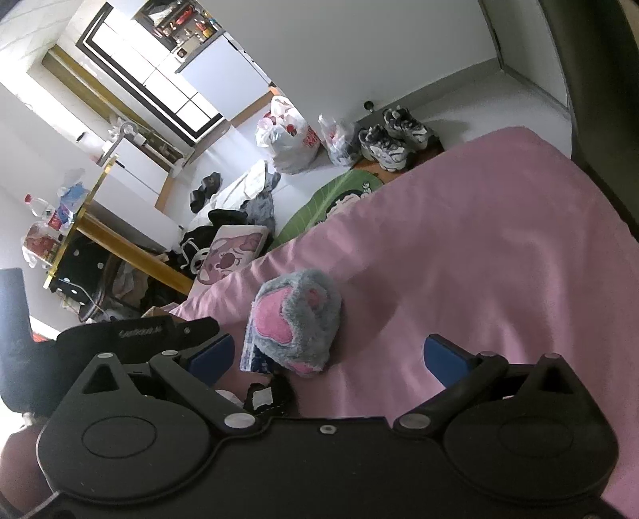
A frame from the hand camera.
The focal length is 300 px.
Operator: Tell which is farther away: point 191,313 or point 266,368.
Robot: Point 191,313.
Operator: Report the point-to-point distance between point 310,325 and point 191,313.
Robot: Approx. 0.283 meters.
Operator: the depth at point 310,325?
Robot: Approx. 0.236 meters.
Operator: From the camera's point of view, which is nearer: point 518,177 or point 139,381?
Robot: Point 139,381.
Operator: Estimate the real-world distance between point 266,368 and point 248,146.
Robot: Approx. 1.877 meters.
